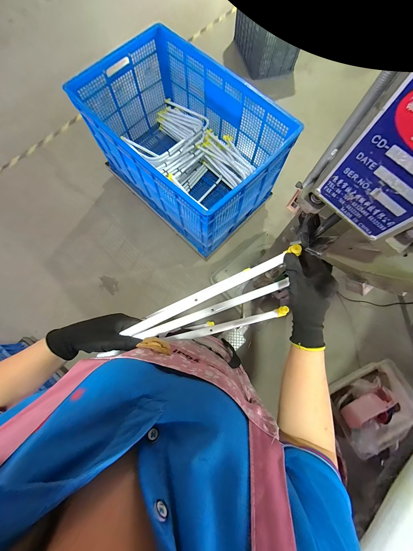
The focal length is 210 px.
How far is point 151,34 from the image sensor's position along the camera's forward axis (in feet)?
3.638

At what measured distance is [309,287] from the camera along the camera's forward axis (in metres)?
0.331

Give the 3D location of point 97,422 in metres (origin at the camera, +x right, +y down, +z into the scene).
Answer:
(-0.093, 0.126, 0.177)

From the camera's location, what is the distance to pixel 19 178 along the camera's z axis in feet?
5.233

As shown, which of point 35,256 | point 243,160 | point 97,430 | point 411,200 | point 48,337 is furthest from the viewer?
point 35,256

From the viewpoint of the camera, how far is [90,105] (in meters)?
1.124

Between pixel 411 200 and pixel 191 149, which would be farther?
pixel 191 149

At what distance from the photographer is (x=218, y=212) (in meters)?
0.940

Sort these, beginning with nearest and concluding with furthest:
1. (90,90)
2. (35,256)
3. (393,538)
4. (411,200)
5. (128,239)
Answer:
(411,200) < (393,538) < (90,90) < (128,239) < (35,256)

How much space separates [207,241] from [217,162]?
605mm

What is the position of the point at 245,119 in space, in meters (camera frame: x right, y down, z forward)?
(0.223, -0.903, 1.197)

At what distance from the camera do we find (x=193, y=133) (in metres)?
1.299

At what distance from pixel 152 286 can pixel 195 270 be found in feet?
1.059

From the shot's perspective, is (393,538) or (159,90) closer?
(393,538)

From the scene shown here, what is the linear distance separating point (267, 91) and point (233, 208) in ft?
5.577

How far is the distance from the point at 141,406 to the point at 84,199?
1.954 metres

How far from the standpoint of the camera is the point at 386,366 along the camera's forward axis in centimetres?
131.4

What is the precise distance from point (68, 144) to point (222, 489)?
7.131ft

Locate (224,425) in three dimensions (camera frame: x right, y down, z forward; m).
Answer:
(0.016, 0.136, 0.189)

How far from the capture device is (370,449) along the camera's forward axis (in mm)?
1123

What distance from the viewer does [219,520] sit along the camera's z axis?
0.141m

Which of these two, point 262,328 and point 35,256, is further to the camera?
point 35,256

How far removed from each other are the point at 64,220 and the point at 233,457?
2062mm
